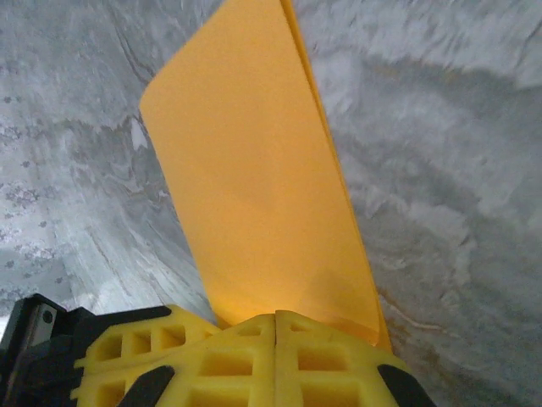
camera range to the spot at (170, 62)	5.4 in
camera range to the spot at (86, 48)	8.5 in
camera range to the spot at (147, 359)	5.0 in
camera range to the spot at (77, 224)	15.8 in
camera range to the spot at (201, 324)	5.6 in
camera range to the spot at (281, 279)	4.5 in
